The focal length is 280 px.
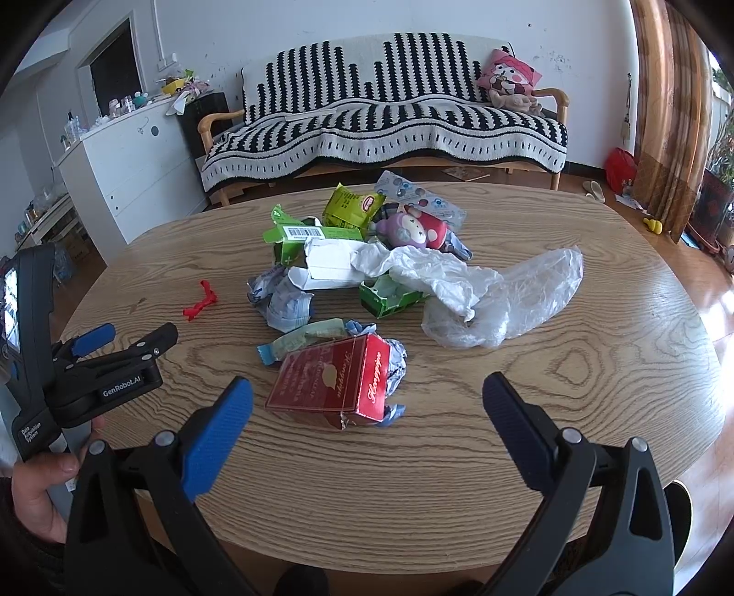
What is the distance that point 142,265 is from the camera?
43.6 centimetres

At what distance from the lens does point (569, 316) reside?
9.52 inches

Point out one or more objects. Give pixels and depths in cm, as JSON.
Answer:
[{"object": "green carton", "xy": [317, 234], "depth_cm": 26.3}, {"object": "sofa cover", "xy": [390, 110], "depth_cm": 96.9}, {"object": "worktop", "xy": [597, 390], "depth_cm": 18.1}, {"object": "red box", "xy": [335, 381], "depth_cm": 18.1}, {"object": "plastic bag", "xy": [509, 298], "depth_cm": 22.7}]

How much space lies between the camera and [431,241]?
294mm

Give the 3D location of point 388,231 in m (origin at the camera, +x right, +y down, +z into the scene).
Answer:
(0.022, -0.074, 0.297)

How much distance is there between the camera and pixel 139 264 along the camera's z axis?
1.448ft

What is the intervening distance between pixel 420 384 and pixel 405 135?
1002 millimetres

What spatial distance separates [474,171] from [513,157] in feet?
2.336

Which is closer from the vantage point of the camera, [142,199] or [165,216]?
[142,199]

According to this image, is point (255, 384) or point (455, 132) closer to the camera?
point (255, 384)

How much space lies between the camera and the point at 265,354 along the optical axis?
0.803ft

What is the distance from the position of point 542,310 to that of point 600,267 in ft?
0.620

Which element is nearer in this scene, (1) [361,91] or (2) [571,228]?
(2) [571,228]

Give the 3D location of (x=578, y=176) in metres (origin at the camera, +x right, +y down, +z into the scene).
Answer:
(1.609, -0.951, 1.554)

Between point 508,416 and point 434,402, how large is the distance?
128 millimetres

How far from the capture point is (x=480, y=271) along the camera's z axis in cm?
24.5

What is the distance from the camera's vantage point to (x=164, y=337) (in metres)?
0.172

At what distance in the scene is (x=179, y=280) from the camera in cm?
37.1
